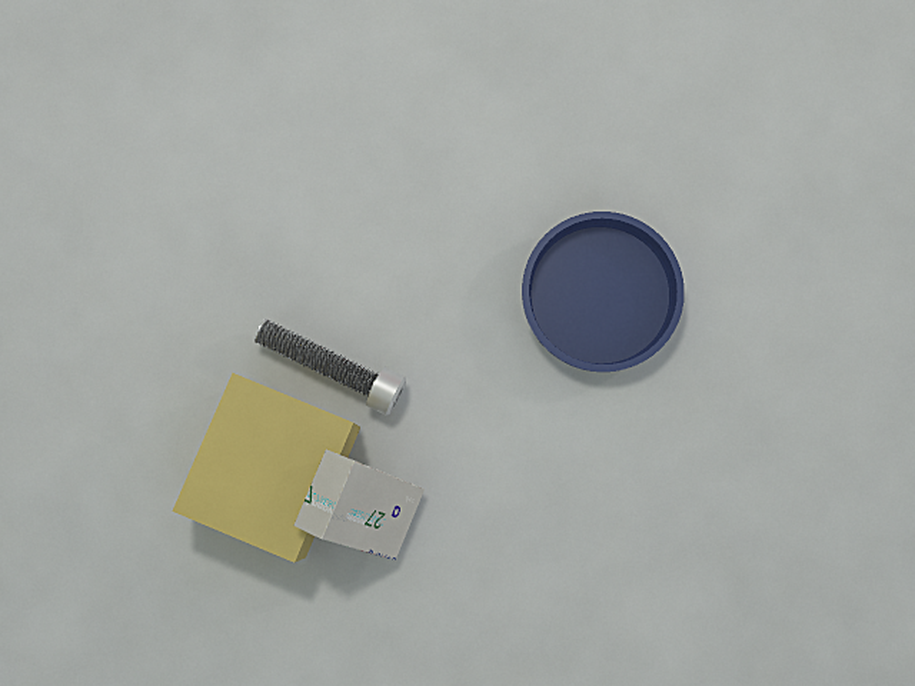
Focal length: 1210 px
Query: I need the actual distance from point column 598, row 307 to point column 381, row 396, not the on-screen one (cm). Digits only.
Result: 13.7
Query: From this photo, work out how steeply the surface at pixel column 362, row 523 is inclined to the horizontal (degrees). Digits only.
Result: 57
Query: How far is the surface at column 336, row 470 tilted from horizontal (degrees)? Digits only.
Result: 33
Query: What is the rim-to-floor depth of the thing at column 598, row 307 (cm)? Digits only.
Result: 1.4
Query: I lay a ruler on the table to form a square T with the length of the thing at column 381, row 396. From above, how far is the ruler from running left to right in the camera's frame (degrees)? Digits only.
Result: 63
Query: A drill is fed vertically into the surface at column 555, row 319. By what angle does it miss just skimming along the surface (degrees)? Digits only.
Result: 90
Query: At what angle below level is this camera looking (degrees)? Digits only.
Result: 83
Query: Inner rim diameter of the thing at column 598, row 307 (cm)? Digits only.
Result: 8.5
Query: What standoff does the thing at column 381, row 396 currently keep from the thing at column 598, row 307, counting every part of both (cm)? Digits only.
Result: 7.7
